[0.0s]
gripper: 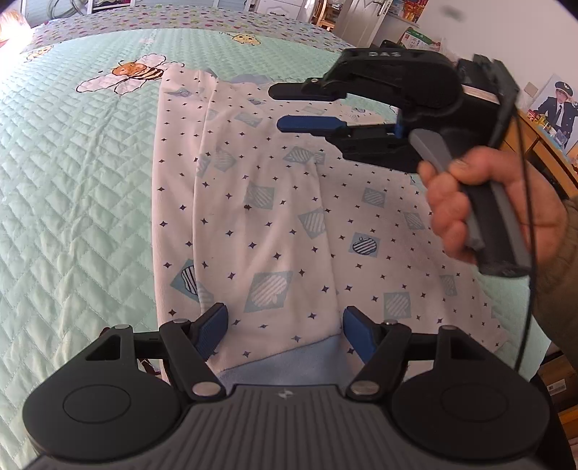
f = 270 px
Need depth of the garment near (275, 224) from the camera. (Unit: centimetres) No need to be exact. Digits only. 20
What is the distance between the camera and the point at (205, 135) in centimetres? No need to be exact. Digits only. 23
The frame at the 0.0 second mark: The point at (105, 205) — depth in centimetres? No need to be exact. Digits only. 16
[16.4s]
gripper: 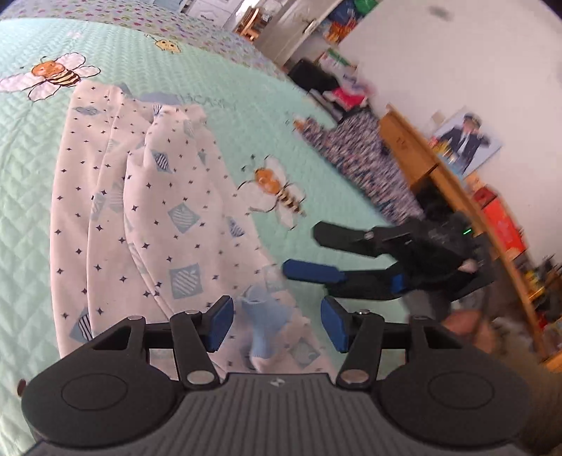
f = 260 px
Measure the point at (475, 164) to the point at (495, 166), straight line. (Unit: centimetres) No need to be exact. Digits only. 17
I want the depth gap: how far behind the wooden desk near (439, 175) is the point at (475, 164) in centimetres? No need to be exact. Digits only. 23
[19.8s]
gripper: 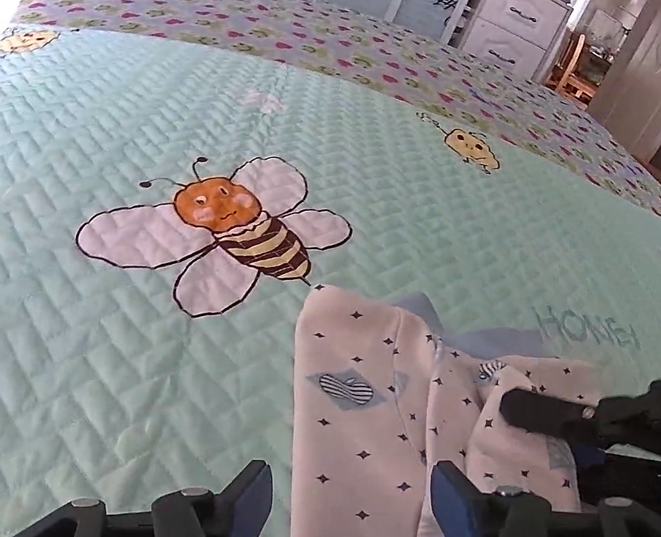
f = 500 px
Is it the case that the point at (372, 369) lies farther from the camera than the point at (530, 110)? no
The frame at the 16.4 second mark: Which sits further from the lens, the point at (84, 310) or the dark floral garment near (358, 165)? dark floral garment near (358, 165)
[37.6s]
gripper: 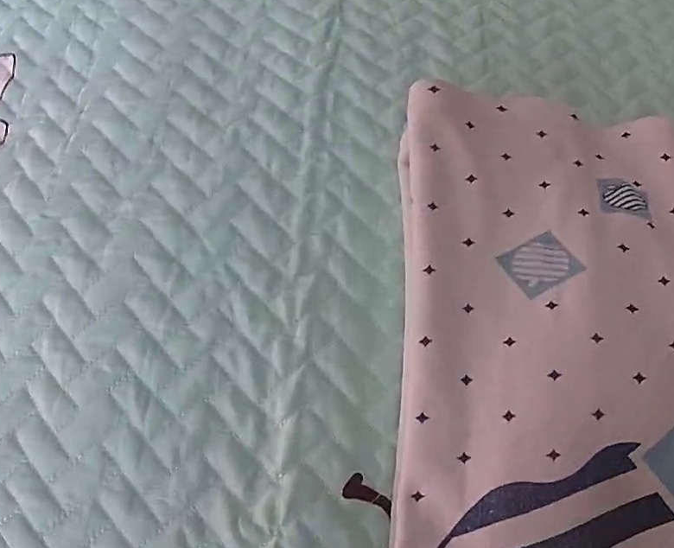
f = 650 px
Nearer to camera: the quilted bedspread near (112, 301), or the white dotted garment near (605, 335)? white dotted garment
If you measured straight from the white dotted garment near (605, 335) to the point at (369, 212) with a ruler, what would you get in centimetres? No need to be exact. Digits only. 12
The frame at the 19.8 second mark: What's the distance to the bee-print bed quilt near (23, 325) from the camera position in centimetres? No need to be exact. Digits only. 21
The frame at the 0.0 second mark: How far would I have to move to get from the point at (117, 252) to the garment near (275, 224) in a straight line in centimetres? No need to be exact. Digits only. 11
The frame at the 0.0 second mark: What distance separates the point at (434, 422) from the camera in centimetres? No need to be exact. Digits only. 4
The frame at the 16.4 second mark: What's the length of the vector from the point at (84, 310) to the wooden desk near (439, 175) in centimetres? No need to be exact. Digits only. 142
